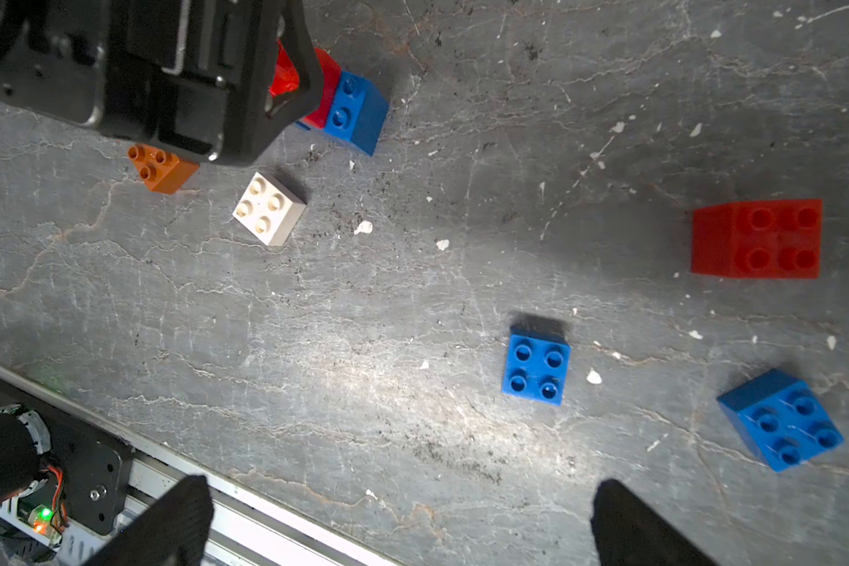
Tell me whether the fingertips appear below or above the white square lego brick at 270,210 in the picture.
below
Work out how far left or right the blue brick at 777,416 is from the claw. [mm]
176 mm to the right
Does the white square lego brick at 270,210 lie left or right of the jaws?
left
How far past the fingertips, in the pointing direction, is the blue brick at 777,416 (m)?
0.077 m
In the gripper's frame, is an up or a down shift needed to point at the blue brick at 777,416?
down
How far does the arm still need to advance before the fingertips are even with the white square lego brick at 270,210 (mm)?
170 mm
